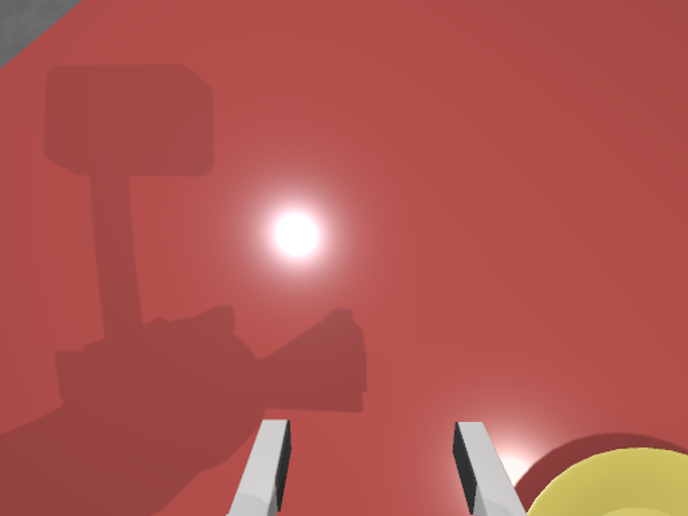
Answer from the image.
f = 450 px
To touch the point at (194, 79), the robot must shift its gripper 14.0 cm to the left, 12.3 cm up and 27.4 cm forward.
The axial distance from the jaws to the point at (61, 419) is 13.2 cm.
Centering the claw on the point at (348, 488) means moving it 0.8 cm to the left and 12.7 cm down.
